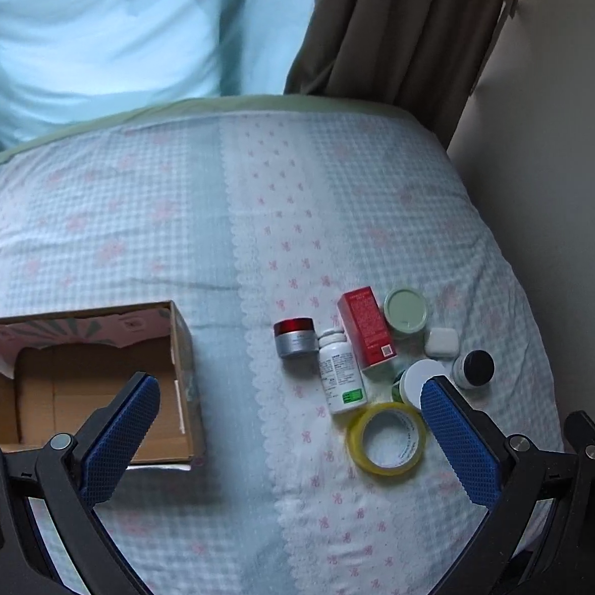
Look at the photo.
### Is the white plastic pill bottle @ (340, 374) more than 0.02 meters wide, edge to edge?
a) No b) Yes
b) Yes

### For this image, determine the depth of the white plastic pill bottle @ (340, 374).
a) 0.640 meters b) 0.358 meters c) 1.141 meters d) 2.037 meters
b) 0.358 meters

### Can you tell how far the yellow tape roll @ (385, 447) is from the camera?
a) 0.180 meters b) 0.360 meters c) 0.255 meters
b) 0.360 meters

